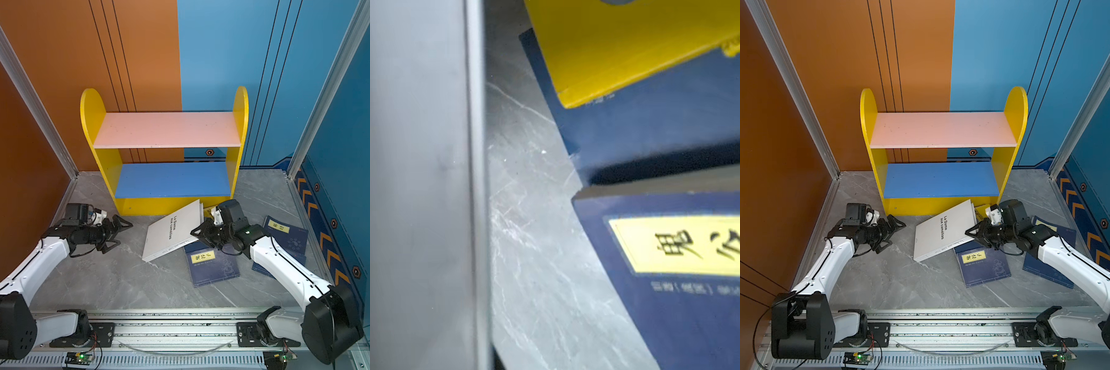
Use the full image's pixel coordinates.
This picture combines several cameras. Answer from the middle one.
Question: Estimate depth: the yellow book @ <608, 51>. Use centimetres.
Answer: About 17.8 cm

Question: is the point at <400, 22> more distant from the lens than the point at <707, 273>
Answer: No

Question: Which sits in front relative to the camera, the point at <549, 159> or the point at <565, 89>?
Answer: The point at <565, 89>

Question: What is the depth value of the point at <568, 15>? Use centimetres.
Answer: About 18.2 cm

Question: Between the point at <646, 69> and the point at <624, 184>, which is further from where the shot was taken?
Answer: The point at <624, 184>

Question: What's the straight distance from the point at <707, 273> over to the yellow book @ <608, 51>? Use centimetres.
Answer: About 10.3 cm

